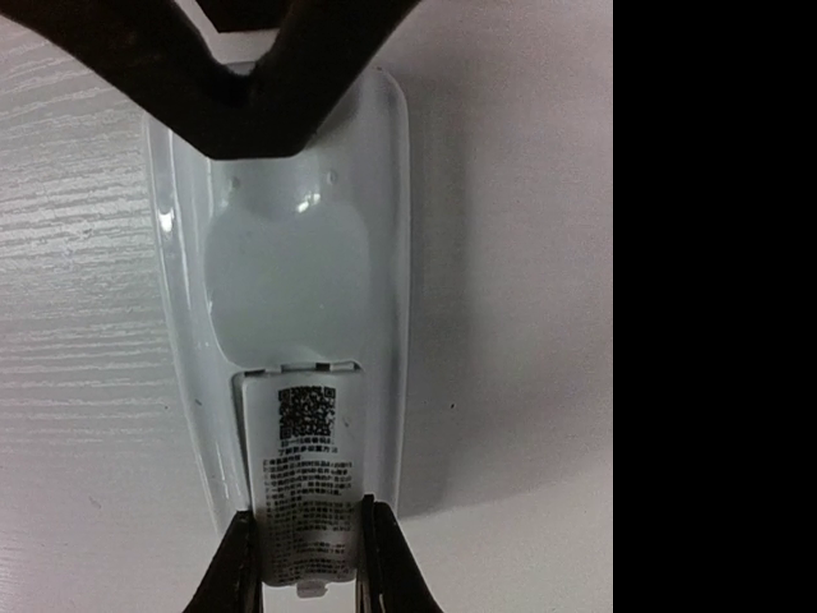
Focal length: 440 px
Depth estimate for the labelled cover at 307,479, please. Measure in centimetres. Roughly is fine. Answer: Somewhere near 8 centimetres.
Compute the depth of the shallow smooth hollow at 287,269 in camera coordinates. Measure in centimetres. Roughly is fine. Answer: 8 centimetres or so.
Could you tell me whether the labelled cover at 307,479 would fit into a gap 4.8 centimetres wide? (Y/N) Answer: Y
